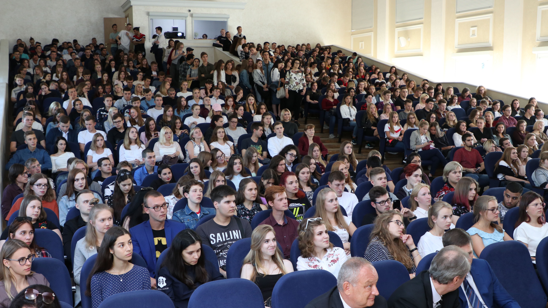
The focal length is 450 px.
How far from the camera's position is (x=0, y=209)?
4.91 meters

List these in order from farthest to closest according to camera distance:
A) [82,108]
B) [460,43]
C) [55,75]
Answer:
[460,43] → [55,75] → [82,108]

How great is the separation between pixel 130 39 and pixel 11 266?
1085 centimetres

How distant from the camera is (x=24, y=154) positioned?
18.9 feet

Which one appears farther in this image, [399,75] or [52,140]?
[399,75]

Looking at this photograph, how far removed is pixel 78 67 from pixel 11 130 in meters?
2.33

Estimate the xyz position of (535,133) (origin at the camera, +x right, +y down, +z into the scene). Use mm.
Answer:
(4352, -344, 7496)

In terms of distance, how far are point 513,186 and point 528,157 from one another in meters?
2.27

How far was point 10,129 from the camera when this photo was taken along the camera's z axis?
8.38 meters

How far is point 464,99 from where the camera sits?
9.89 m

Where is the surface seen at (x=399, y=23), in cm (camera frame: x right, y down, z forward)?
(400, -417, 1437)

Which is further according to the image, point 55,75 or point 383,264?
point 55,75

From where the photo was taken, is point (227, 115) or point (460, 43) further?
point (460, 43)

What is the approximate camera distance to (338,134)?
8625 millimetres

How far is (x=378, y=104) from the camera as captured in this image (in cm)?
887

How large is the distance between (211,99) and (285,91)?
1.54 metres

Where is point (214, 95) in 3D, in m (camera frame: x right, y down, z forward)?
(-1.15, -1.13, 8.66)

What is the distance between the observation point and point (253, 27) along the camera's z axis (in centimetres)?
1564

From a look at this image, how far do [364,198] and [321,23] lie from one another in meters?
13.1

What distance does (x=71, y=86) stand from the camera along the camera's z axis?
8.79 metres

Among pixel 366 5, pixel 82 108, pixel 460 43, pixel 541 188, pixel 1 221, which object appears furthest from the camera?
pixel 366 5

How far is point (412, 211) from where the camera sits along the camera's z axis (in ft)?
13.5

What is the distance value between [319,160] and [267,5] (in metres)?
10.9
